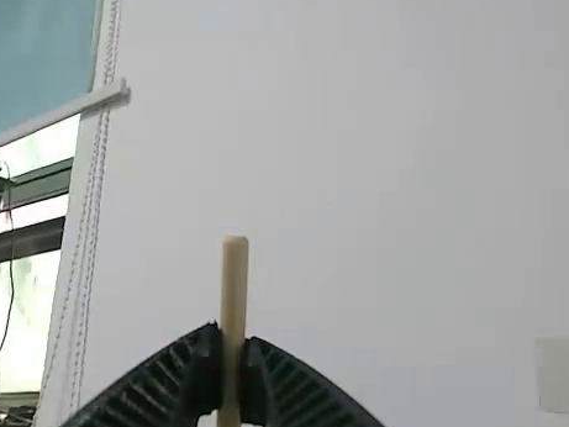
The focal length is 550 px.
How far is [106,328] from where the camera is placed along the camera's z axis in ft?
2.098

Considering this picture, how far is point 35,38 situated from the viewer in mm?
957

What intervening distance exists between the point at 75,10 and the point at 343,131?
1.931ft

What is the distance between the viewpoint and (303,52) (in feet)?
2.108

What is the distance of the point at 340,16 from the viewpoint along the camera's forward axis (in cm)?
63.4

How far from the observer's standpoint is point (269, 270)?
1.855ft

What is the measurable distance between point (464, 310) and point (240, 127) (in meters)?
0.325

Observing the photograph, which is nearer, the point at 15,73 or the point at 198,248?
the point at 198,248

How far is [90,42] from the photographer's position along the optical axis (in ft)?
2.857

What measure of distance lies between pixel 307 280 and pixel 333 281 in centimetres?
2.8

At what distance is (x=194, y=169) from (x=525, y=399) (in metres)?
0.419

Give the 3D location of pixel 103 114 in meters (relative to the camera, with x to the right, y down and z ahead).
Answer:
(-0.249, -0.136, 0.764)

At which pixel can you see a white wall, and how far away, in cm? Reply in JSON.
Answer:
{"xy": [419, 117], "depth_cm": 54.6}

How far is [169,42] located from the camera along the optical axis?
2.479 feet

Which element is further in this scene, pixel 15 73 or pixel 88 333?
pixel 15 73

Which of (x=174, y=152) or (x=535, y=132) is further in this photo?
(x=174, y=152)

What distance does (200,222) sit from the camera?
0.628 m

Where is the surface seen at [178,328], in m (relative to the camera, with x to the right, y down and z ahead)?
(-0.114, 0.124, 0.593)
